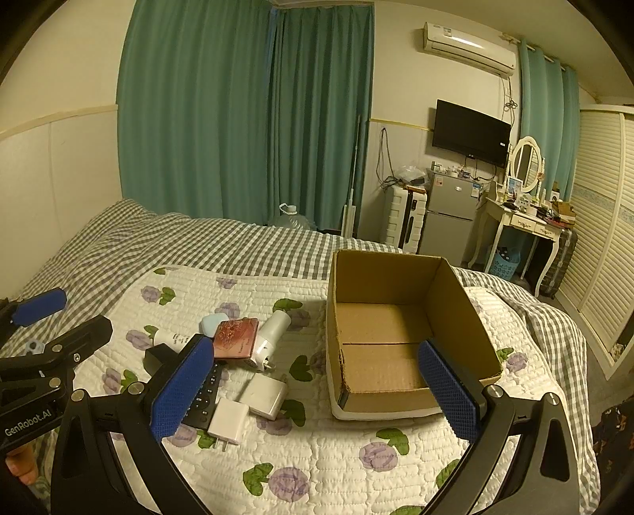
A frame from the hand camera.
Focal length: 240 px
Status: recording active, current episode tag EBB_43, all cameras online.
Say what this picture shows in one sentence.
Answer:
Black grippers with blue pads reach over a bed holding an open cardboard box and a cluster of small household items in a furnished bedroom.
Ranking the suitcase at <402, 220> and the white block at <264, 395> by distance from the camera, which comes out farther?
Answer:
The suitcase
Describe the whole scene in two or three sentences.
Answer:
A bedroom is seen from above a bed with a checked cover and a quilted floral pad, on which an open cardboard box sits beside a small pile of items including white plugs and a dark remote. Black gripper arms with blue pads reach in from the edges. Behind the bed are green curtains, a small fridge, a suitcase, a wall-mounted TV and a dressing table with an oval mirror.
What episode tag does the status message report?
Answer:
EBB_43
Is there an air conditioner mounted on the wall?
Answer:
Yes, there is.
